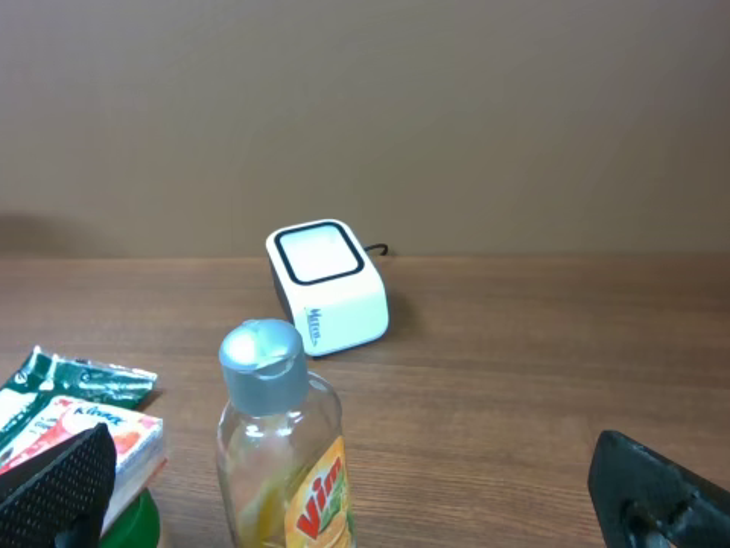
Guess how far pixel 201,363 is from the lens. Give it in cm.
Around 45.9 cm.
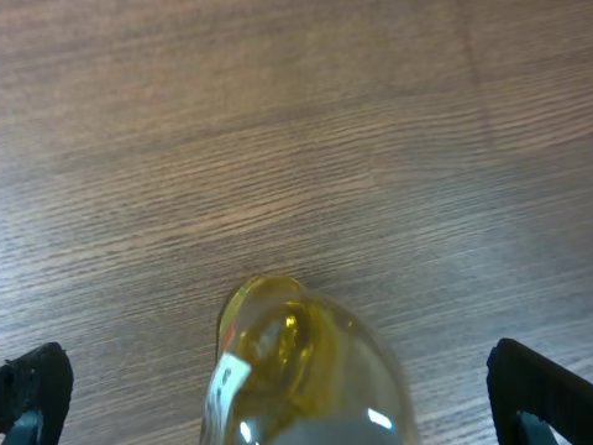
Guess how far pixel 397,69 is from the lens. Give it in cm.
Around 22.7 cm.
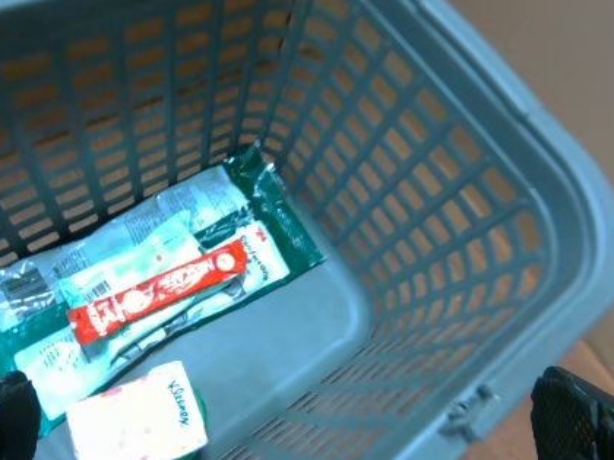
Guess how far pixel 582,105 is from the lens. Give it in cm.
Around 45.3 cm.
